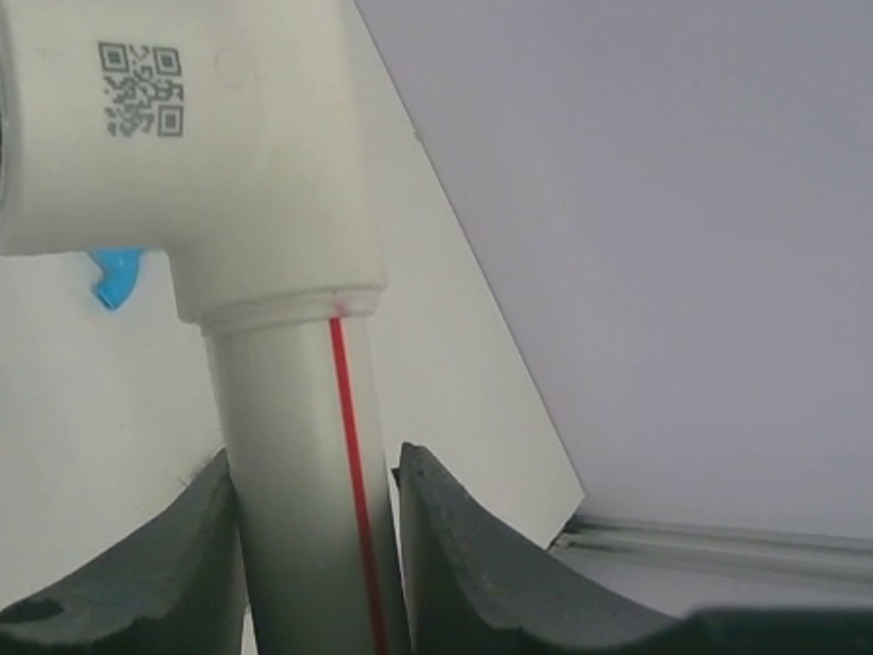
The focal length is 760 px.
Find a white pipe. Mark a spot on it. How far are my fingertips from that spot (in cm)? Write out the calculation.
Where the fingertips would meet: at (326, 463), depth ≈ 14.9 cm
White pipe: at (295, 386), depth ≈ 11.4 cm
Ahead = object depth - fingertip depth = 11.4 - 14.9 = -3.5 cm
Right of the fingertips ≈ -0.4 cm
Down from the fingertips ≈ -1.6 cm
Total distance = √(ahead² + right² + down²) = √((-3.5)² + (-0.4)² + (-1.6)²) = 3.9 cm
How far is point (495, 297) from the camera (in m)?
0.727
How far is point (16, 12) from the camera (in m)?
0.084
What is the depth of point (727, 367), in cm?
60.0
